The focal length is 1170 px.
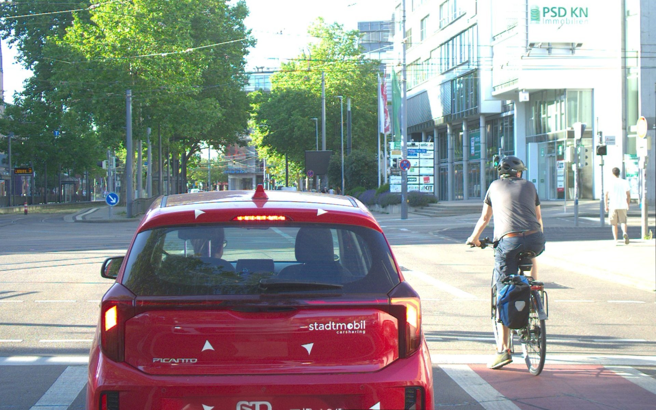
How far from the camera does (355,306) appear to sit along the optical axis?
5.29 meters

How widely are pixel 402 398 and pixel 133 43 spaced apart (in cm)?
6385

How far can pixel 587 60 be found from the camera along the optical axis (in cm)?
6672

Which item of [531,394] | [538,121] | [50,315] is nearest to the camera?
[531,394]

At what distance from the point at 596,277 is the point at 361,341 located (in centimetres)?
1596

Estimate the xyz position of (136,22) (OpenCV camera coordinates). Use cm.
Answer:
(-1006, -946, 6229)

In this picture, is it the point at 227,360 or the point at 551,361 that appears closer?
the point at 227,360

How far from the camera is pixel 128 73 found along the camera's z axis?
65106mm

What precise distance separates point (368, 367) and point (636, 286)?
565 inches

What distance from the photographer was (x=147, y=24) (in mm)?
62270

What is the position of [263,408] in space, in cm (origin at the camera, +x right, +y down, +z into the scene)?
(-27, 90, 508)

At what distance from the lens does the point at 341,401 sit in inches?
200

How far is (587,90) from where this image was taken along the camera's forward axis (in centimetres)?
6695

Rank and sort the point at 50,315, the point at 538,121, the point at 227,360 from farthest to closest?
the point at 538,121 > the point at 50,315 > the point at 227,360

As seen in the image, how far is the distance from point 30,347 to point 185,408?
6.41 meters

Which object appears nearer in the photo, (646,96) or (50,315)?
(50,315)

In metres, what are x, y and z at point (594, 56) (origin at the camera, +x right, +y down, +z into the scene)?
(15.31, -8.15, 66.73)

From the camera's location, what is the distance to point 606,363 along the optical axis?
10.3 metres

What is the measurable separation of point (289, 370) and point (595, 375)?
17.1 ft

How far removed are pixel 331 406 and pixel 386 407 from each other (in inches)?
10.3

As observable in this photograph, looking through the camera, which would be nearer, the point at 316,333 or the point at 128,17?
the point at 316,333

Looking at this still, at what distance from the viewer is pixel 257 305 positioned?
5.17 meters

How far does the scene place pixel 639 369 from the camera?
10070 millimetres
